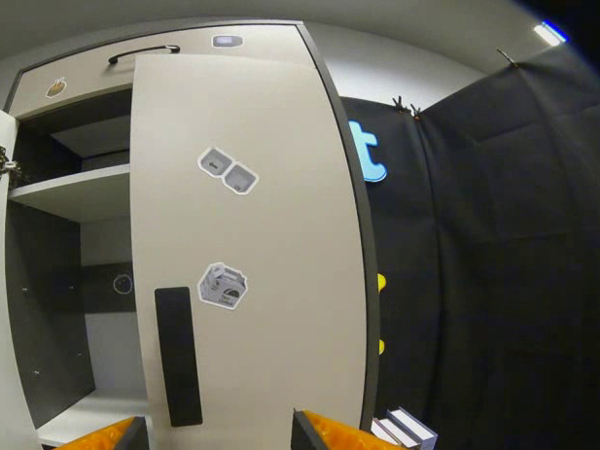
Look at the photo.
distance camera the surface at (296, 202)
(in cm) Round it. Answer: 35cm
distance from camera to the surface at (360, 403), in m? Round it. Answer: 0.32m
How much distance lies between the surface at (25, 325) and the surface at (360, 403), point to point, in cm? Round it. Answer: 51cm
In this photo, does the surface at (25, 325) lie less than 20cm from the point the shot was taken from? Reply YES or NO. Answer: NO
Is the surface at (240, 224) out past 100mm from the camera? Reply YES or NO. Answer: YES
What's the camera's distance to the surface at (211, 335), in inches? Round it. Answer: 11in
